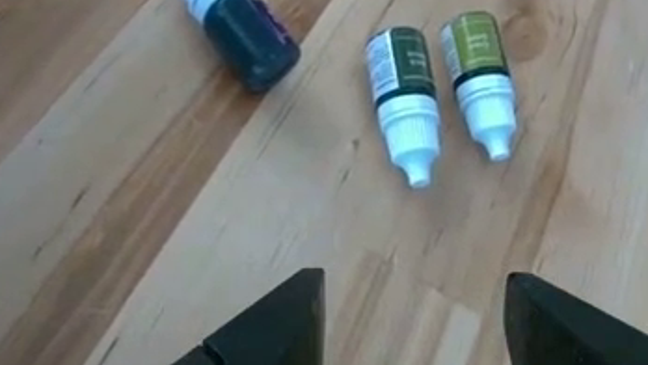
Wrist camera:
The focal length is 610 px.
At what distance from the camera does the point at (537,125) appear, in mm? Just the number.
212
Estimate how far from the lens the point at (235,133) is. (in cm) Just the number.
17.8
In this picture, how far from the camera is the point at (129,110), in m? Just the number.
0.172
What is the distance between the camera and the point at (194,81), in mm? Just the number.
180
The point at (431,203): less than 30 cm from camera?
Yep
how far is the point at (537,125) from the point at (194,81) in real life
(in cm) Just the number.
11.9
